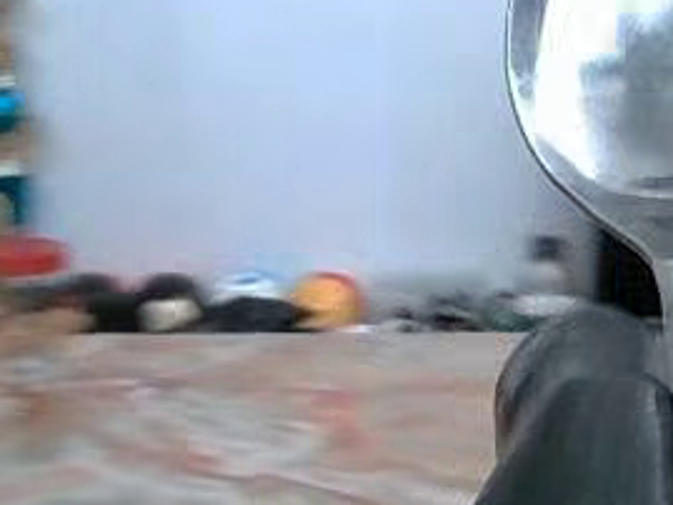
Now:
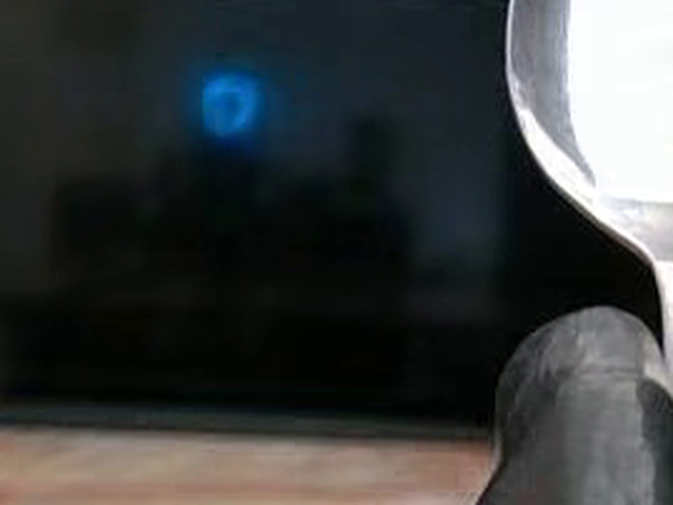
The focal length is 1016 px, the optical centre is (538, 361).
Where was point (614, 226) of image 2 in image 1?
moved
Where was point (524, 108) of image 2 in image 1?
moved
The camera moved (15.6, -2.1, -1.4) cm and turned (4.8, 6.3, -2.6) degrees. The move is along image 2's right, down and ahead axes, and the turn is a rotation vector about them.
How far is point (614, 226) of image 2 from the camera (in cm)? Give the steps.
Same point in image 1: it moved, so can't triangulate
Depth by eye ≈ 11.4 cm
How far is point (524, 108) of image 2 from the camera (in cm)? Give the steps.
Same point in image 1: it moved, so can't triangulate
Depth by eye ≈ 11.9 cm
